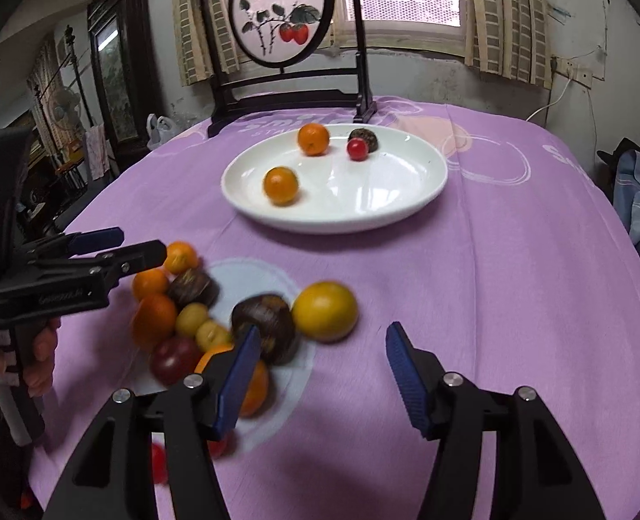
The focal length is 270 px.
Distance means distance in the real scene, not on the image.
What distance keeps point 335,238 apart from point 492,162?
25.3 centimetres

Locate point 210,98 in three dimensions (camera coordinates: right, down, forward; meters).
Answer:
(-0.593, -0.866, 1.159)

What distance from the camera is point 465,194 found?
25.3 cm

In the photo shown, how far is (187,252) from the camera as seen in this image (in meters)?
0.210

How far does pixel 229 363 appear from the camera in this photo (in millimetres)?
86

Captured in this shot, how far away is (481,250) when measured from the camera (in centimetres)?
20.0

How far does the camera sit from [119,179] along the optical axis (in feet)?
1.353

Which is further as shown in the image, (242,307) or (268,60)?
(268,60)

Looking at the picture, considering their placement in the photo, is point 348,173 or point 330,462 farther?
point 348,173

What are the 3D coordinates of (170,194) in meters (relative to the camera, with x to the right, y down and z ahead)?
(-0.219, -0.096, 0.338)

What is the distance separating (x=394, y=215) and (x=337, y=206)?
2.96 inches

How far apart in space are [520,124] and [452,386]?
589 millimetres

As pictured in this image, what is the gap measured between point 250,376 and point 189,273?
0.446ft

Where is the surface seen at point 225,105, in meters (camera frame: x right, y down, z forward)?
(-0.227, -0.367, 0.529)

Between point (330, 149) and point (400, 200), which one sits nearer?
point (400, 200)

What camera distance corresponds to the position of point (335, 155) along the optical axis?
1.121 ft

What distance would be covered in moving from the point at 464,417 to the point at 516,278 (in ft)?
0.557

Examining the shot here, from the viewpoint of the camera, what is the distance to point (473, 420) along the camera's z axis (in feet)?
0.178

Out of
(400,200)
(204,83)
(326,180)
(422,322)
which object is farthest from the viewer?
(204,83)

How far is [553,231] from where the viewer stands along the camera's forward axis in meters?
0.197

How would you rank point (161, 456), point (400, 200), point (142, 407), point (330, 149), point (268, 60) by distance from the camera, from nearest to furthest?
point (142, 407) < point (161, 456) < point (400, 200) < point (330, 149) < point (268, 60)

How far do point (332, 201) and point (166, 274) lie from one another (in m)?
0.174

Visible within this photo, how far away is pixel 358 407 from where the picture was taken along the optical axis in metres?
0.135
